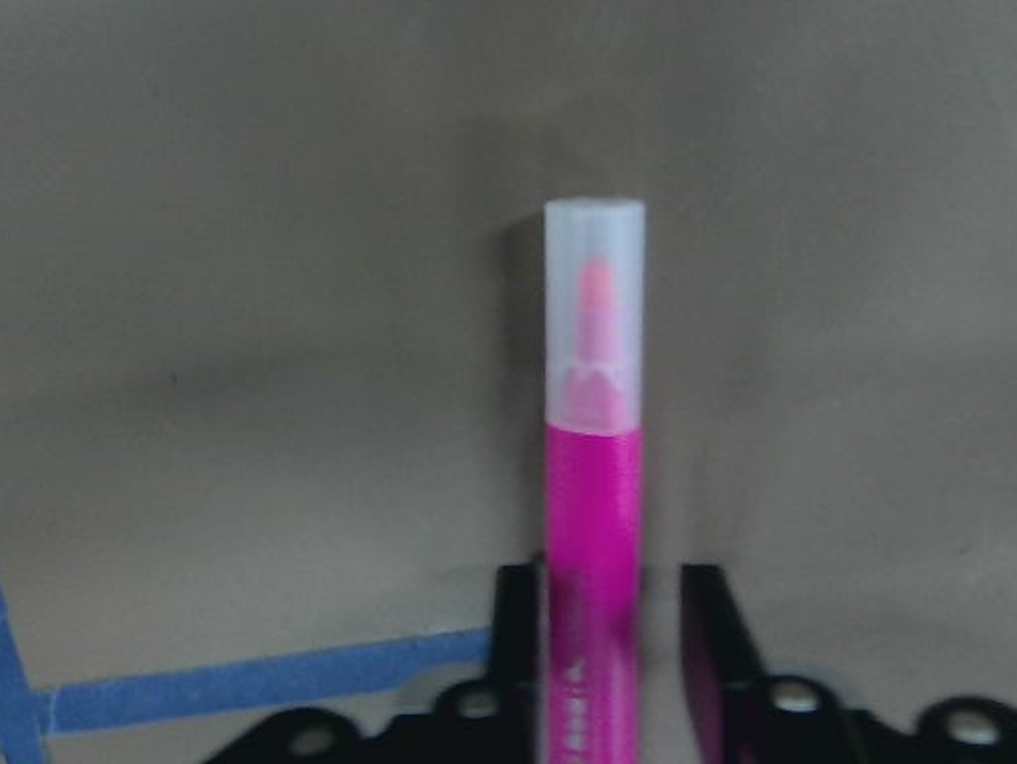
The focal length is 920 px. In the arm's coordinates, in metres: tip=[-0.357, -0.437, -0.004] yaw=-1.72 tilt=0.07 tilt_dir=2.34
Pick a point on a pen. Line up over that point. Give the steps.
Pen: at (595, 237)
Going straight down, the gripper lands at: (607, 621)
Error right in the image ≈ -0.001 m
Error up in the image ≈ 0.069 m
Image right, in the arm's axes = (cos(yaw), sin(yaw)) = (cos(-1.72), sin(-1.72)) = (-0.149, -0.989)
Image up, in the arm's axes = (-sin(yaw), cos(yaw)) = (0.989, -0.149)
Move = error right · image right + error up · image up = -0.001 · (-0.149, -0.989) + 0.069 · (0.989, -0.149) = (0.068, -0.009) m
New position = tip + move = (-0.357, -0.437) + (0.068, -0.009) = (-0.289, -0.446) m
Length of the move = √(0.068² + (-0.009)²) = 0.069 m
Lined up already (within 0.02 m)? 0.069 ≥ 0.02, so no
